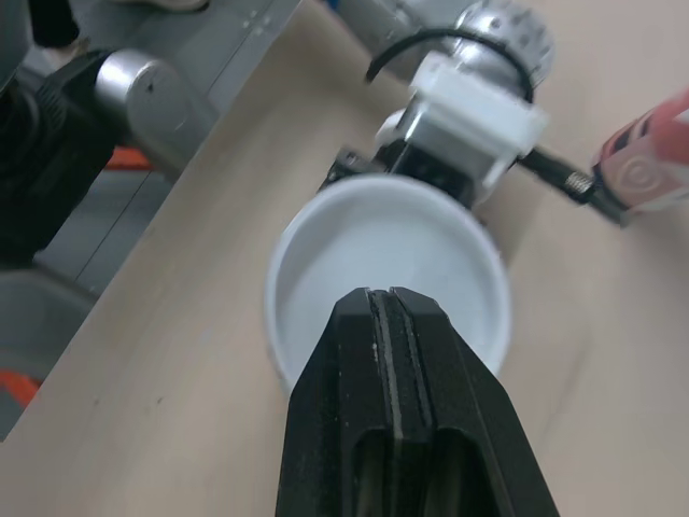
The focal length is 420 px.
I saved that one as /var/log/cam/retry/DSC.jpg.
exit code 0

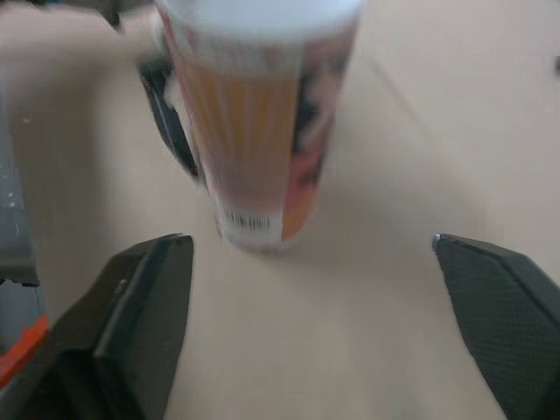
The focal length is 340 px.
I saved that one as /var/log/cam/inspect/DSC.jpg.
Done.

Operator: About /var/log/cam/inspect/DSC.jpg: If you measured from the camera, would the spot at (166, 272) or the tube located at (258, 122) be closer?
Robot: Should be the spot at (166, 272).
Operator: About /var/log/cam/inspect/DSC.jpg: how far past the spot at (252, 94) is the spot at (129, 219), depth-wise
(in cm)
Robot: Roughly 11.9 cm.
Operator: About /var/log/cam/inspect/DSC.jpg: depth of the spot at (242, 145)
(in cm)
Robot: It's roughly 11.6 cm from the lens.
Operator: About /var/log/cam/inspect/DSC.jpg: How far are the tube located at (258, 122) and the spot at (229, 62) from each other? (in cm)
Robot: Best guess: 2.1 cm.
